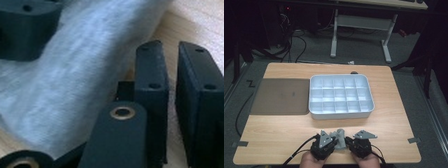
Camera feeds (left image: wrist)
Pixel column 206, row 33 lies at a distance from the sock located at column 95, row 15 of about 6 centimeters.
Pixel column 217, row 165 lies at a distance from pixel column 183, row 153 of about 3 centimeters.
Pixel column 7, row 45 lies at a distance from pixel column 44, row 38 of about 1 centimeter.
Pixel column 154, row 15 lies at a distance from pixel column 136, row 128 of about 4 centimeters.
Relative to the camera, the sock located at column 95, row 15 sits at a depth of 8 centimeters.
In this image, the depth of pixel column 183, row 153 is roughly 10 centimeters.
